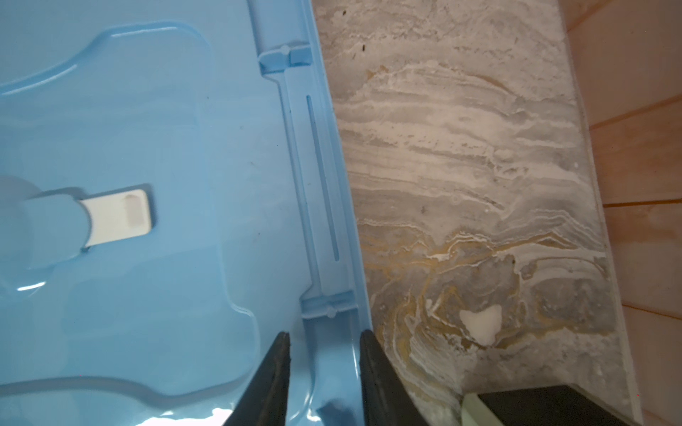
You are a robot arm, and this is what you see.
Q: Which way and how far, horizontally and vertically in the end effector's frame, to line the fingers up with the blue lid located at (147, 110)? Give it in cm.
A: left by 7.8 cm, up by 7.6 cm
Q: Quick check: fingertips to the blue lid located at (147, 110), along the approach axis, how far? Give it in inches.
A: ~2.1 in
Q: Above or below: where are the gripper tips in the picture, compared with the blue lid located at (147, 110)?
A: below
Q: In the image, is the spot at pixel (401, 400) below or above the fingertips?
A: below
